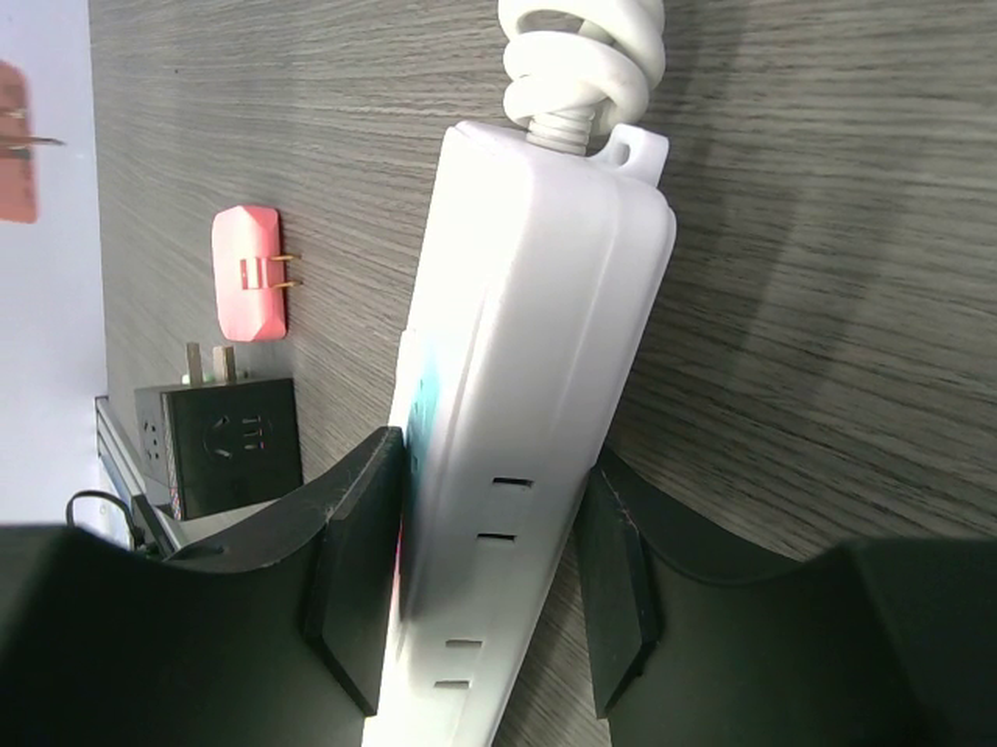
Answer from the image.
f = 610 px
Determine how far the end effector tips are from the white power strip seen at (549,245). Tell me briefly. The separation between the fingertips and the white power strip seen at (549,245) measures 2.7 inches.
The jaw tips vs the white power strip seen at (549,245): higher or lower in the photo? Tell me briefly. The jaw tips are lower in the photo.
